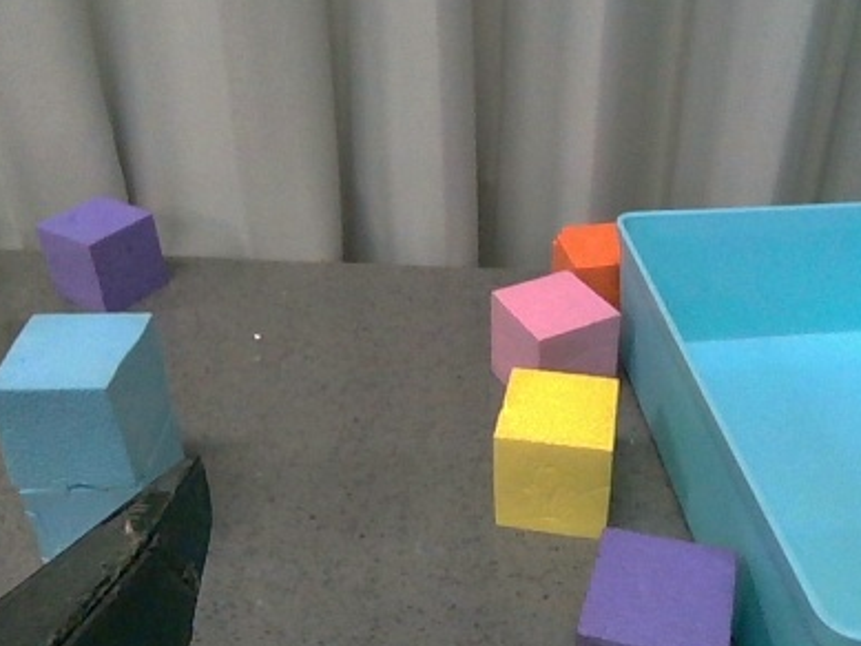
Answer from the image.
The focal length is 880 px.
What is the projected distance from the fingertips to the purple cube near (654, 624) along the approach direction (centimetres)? 15.6
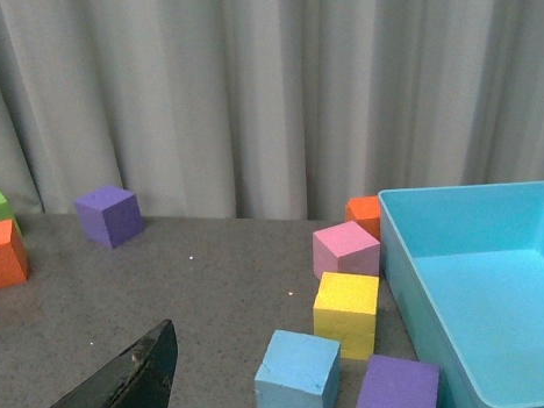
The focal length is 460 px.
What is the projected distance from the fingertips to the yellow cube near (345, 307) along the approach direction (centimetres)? 26.8
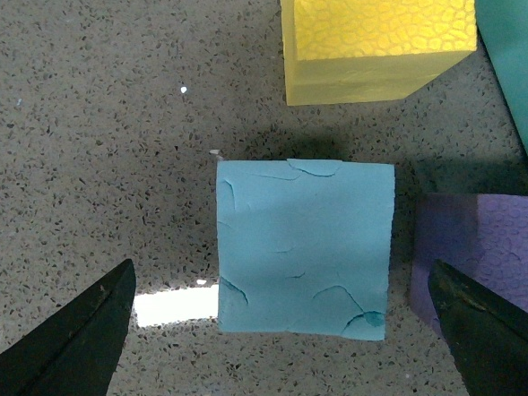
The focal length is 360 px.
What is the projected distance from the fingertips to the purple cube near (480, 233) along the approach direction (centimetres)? 1.6
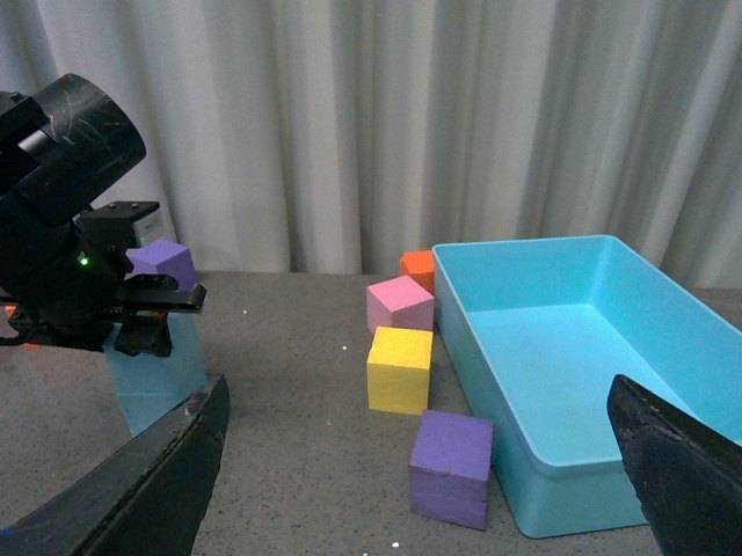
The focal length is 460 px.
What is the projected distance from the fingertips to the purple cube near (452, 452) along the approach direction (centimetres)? 16.3
